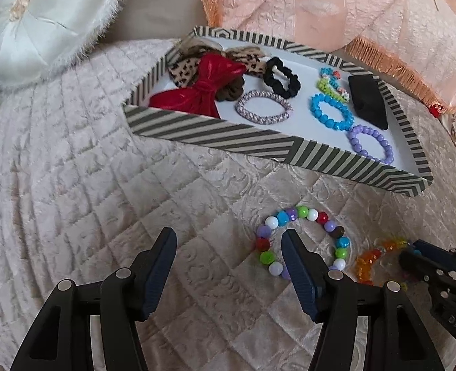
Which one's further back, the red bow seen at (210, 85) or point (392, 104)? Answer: point (392, 104)
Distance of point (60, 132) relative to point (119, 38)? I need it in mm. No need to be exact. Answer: 336 millimeters
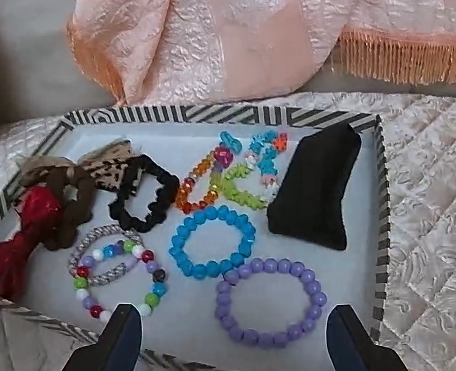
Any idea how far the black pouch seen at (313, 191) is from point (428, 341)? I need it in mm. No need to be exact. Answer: 125 millimeters
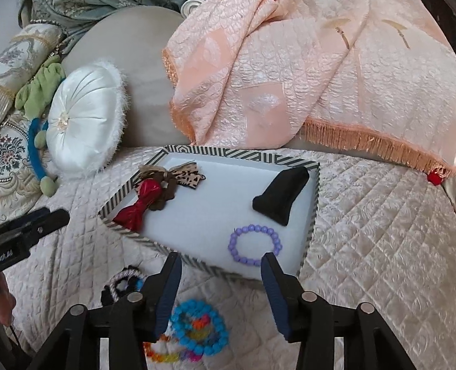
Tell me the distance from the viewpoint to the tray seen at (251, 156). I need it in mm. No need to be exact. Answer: 374 millimeters
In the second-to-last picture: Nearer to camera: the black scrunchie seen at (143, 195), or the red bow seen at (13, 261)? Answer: the red bow
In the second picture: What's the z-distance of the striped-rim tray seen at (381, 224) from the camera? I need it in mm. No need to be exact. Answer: 227 millimeters
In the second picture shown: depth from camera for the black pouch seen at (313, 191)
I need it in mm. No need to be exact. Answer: 249 millimeters
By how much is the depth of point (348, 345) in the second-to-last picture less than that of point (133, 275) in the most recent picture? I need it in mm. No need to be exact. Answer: 123 millimeters
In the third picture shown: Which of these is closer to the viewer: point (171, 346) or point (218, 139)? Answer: point (171, 346)
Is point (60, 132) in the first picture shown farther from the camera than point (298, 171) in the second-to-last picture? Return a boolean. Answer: false
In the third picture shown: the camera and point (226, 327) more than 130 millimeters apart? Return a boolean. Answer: true
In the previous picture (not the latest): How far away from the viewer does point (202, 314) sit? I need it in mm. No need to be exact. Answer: 227 millimeters
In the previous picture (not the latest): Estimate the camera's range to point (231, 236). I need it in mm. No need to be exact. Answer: 271 millimeters
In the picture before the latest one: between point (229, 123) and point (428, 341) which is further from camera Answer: point (229, 123)
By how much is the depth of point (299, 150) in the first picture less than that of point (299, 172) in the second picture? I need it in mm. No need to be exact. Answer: 104 millimeters
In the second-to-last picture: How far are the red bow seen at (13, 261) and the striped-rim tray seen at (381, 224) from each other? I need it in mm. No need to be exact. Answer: 274 millimeters
